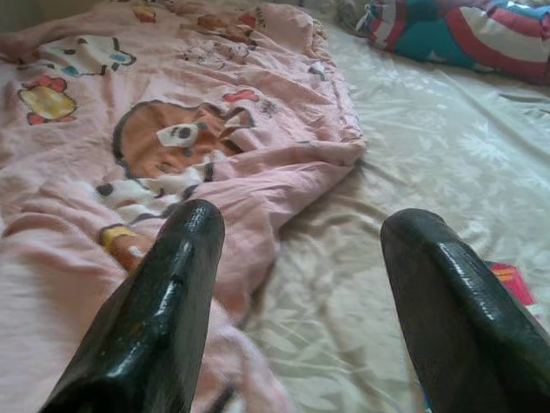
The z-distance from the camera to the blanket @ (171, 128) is 19.1 inches.
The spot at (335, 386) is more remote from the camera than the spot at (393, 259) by 7.2 inches.
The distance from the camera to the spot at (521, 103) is 32.6 inches.
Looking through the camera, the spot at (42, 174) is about 14.9 inches away.
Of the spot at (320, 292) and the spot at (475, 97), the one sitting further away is the spot at (475, 97).
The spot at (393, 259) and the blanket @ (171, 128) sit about 17.4 inches from each other.
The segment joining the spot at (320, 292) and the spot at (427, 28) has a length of 34.8 inches.
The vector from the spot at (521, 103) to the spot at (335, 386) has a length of 34.0 inches.
